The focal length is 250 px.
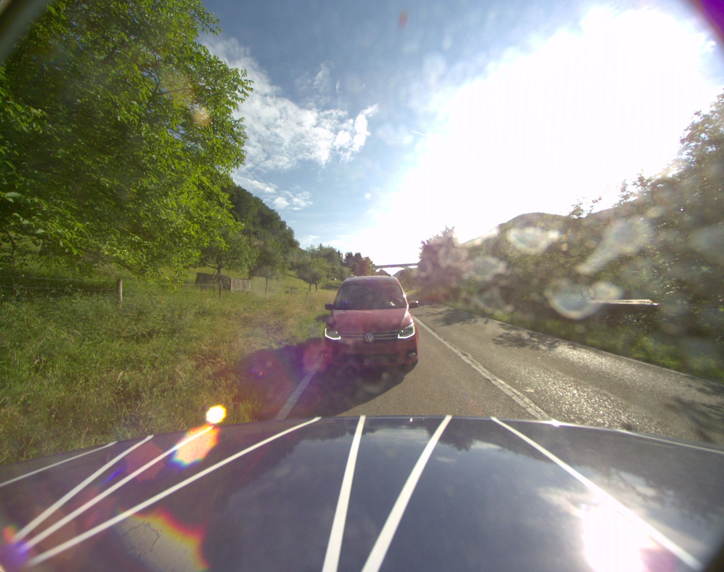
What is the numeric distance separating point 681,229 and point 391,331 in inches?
253

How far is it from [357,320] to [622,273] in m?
10.8

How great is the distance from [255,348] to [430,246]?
2900 centimetres

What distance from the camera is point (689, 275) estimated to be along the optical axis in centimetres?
519

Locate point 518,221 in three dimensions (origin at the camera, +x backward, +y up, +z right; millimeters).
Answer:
(-21135, 5625, 12924)

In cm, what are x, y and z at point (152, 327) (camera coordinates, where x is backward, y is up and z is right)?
(-589, -90, -490)

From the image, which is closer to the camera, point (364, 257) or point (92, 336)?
point (92, 336)

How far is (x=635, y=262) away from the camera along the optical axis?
25.0 feet

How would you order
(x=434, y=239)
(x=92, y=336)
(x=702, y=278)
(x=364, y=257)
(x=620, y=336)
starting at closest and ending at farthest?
1. (x=92, y=336)
2. (x=702, y=278)
3. (x=620, y=336)
4. (x=434, y=239)
5. (x=364, y=257)

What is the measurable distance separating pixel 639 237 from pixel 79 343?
42.4 ft

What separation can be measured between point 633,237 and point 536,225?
1143cm

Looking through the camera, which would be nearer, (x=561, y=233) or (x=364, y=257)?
(x=561, y=233)

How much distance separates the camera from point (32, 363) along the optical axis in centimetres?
361

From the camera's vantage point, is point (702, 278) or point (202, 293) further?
point (202, 293)

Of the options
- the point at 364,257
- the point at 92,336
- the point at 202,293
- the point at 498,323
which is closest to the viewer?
the point at 92,336

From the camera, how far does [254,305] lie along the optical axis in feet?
36.3

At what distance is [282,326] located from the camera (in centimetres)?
854

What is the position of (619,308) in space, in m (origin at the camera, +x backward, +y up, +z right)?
(-8.57, -0.65, 8.64)

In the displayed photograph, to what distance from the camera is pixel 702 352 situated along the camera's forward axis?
5.19 m

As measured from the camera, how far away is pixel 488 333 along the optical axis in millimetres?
8297

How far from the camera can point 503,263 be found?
1589 cm

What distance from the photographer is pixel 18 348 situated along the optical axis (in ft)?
12.0

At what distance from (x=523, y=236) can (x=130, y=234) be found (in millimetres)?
24821
